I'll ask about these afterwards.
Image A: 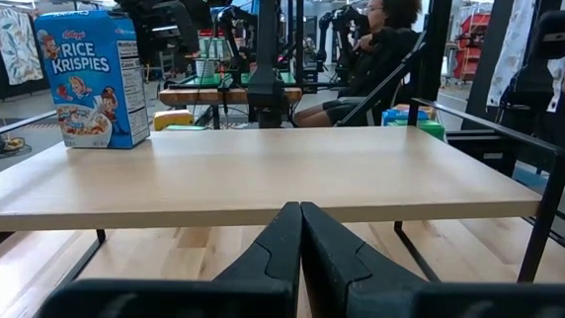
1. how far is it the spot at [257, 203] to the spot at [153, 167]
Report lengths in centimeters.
11.1 centimeters
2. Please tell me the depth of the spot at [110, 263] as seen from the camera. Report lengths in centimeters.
36.2 centimeters
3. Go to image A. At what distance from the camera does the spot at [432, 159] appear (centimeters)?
27.9 centimeters
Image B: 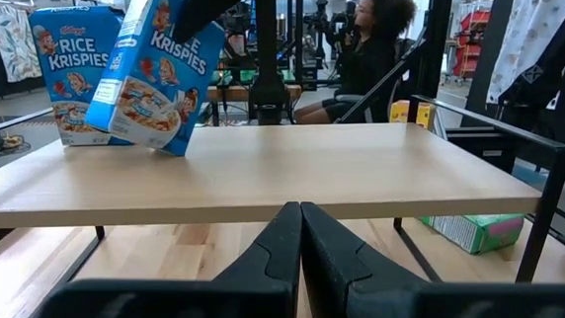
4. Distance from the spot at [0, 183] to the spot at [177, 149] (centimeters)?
12.9 centimeters
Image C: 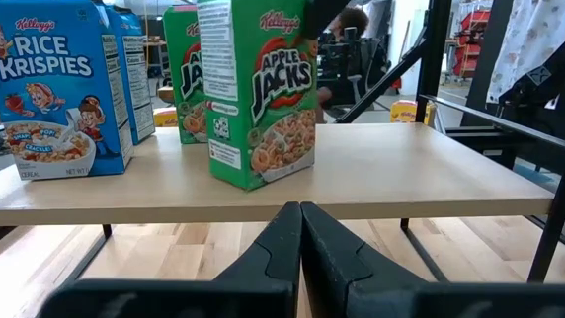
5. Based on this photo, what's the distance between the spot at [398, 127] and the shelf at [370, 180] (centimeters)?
16.4 centimeters
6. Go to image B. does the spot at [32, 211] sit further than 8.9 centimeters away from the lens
yes
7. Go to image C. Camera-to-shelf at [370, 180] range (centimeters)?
23.1 centimeters
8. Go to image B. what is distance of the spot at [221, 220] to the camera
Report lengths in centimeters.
19.6 centimeters
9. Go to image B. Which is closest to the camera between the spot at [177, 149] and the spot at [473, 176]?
the spot at [473, 176]
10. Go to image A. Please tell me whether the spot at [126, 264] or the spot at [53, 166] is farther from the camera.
the spot at [126, 264]
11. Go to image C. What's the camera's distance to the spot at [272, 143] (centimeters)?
22.3 centimeters
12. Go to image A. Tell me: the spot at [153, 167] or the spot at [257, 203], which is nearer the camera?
the spot at [257, 203]
